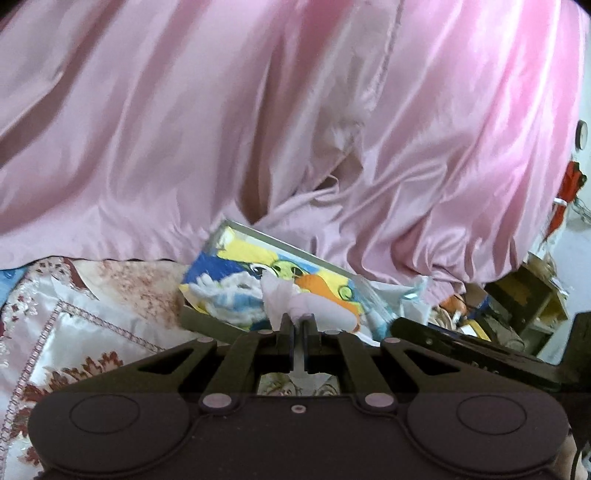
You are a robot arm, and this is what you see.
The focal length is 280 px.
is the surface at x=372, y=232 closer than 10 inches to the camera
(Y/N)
N
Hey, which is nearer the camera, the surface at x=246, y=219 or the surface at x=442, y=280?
surface at x=246, y=219
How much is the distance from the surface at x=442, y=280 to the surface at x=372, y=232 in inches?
10.8
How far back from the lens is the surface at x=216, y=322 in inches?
11.7
